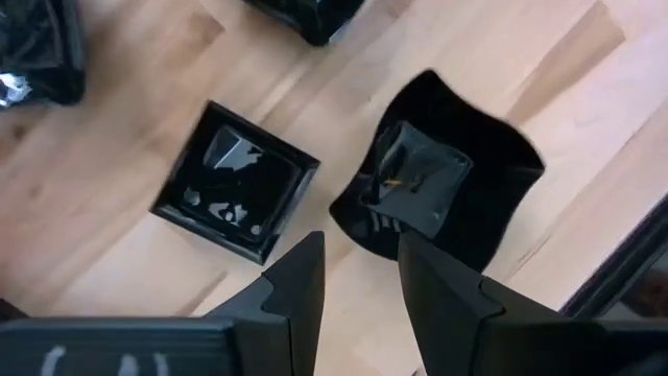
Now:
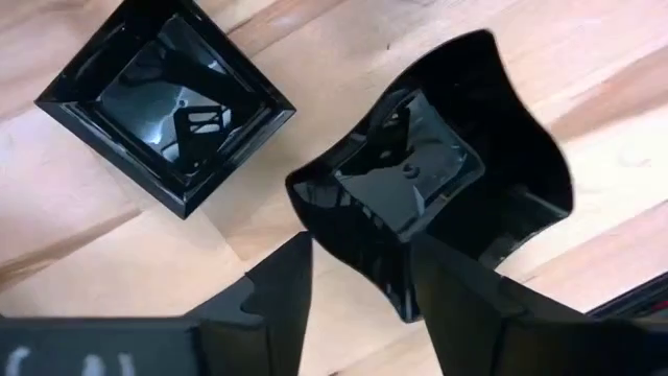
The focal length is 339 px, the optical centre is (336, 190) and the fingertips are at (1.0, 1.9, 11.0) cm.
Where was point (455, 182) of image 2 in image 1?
[455, 179]
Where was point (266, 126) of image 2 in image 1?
[303, 180]
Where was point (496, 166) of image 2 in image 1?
[479, 157]
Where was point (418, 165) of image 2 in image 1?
[418, 172]
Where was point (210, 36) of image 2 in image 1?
[249, 131]
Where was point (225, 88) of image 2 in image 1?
[266, 163]
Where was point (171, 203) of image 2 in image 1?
[251, 257]
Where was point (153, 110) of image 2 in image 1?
[221, 194]
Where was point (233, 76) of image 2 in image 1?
[270, 153]
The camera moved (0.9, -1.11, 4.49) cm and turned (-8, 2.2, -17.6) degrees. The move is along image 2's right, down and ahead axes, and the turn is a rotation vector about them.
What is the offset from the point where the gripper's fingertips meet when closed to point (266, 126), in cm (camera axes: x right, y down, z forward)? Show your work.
In image 1: (303, 180)
Lens distortion: small
Without the rotation = (303, 180) rotated by (8, -2.2, 17.6) degrees = (301, 121)
Shift in x = 301 − 266 = 35 px
Pixels from centre = 301 − 336 = -35 px
Depth = (focal length × move right − pixels from centre × move ahead) ÷ shift = (339 × 0.9 − (-35) × 4.49) ÷ 35 = (305.1 − (-157.15)) ÷ 35 = 462.25 ÷ 35 = 13.2 cm
Right of the camera = (x − centre x) × depth ÷ focal length = (266 − 336) × 13.2 ÷ 339 = -2.7 cm
Down from the camera = (y − centre y) × depth ÷ focal length = (126 − 190) × 13.2 ÷ 339 = -2.5 cm
From the fingertips = (right, down, depth) − fingertips = (-2.7, -2.5, 13.2) − (1.0, 1.9, 11.0) = (-3.7, -4.4, 2.2) cm
Between the fingers? no
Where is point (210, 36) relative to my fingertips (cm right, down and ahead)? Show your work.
In image 1: (249, 131)
Lens distortion: small
Without the rotation = (249, 131) rotated by (8, -2.2, 17.6) degrees = (262, 53)
Shift in x = 262 − 210 = 52 px
Pixels from centre = 262 − 336 = -74 px
Depth = (focal length × move right − pixels from centre × move ahead) ÷ shift = (339 × 0.9 − (-74) × 4.49) ÷ 52 = (305.1 − (-332.26)) ÷ 52 = 637.36 ÷ 52 = 12.3 cm
Right of the camera = (x − centre x) × depth ÷ focal length = (210 − 336) × 12.3 ÷ 339 = -4.6 cm
Down from the camera = (y − centre y) × depth ÷ focal length = (36 − 190) × 12.3 ÷ 339 = -5.6 cm
From the fingertips = (right, down, depth) − fingertips = (-4.6, -5.6, 12.3) − (1.0, 1.9, 11.0) = (-5.6, -7.5, 1.3) cm
Between the fingers? no
